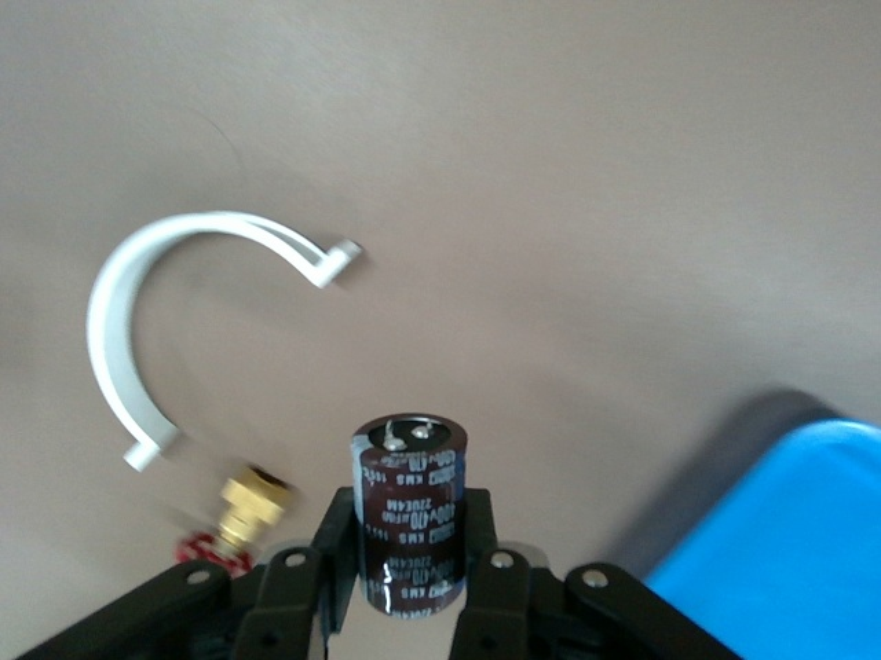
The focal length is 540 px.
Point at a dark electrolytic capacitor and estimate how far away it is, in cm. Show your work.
Position in the image: (409, 516)
Opposite edges: (409, 414), (409, 618)
Size in pixels = 618 − 414 = 204 px
Real size ≈ 5.2 cm
Depth = focal length × real size / size in pixels = 540 × 5.2 / 204 = 13.8 cm
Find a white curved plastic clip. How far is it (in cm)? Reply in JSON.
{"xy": [124, 330], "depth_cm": 33.0}
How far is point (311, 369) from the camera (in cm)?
32.9
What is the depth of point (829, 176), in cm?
27.7
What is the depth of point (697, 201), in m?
0.28
